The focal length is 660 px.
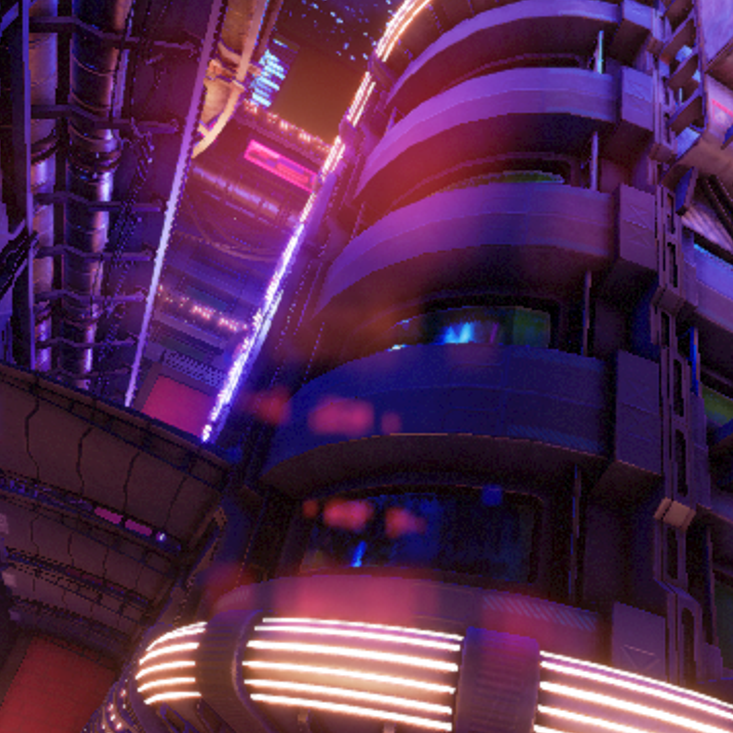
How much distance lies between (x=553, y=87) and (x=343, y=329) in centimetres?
496

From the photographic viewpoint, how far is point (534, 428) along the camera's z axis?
6.88m

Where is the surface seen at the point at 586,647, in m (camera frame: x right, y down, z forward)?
(1.90, 2.45, 5.43)

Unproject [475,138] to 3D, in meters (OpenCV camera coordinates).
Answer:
(1.68, -3.46, 11.11)

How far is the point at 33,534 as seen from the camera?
14.9 metres

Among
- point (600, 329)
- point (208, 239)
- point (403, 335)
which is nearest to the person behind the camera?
point (600, 329)

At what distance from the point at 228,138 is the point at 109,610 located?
35666 mm

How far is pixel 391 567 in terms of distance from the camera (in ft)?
21.8

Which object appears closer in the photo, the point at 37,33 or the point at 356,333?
the point at 356,333

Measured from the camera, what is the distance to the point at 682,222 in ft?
31.0

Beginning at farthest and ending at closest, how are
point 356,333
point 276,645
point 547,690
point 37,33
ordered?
point 37,33 → point 356,333 → point 276,645 → point 547,690

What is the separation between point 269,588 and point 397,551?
1.44 metres

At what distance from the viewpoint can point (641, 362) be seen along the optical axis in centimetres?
749

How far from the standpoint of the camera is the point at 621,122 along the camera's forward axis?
10.4m

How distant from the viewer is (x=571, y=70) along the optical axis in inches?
448

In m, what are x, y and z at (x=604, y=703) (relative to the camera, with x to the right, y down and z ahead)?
(1.73, 2.44, 4.48)

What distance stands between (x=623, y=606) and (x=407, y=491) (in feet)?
8.72

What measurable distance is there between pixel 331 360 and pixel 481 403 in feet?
11.6

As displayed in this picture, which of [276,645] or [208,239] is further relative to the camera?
[208,239]

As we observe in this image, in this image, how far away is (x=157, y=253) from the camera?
51.0 ft

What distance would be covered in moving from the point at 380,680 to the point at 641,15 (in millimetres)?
12308

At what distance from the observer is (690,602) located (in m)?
5.81

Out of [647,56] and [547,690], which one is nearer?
[547,690]
